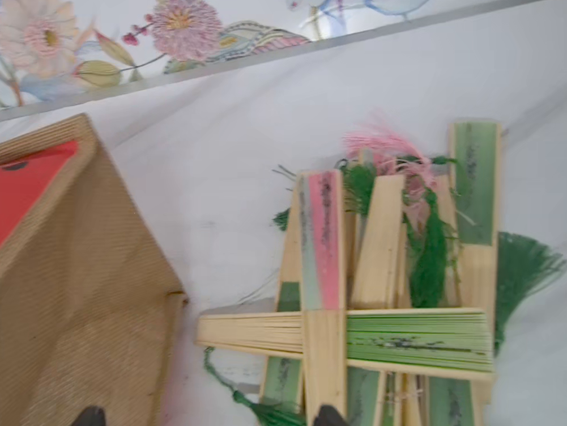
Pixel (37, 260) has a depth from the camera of 17.4 cm.
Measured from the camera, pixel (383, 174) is 34.9 cm away.
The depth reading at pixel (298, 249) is 33.3 cm.
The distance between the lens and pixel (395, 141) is 38.2 cm.
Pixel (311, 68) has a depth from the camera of 44.0 cm.
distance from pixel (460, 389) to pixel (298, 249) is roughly 14.0 cm
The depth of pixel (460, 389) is 27.6 cm.
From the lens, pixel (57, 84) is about 50.3 cm away.
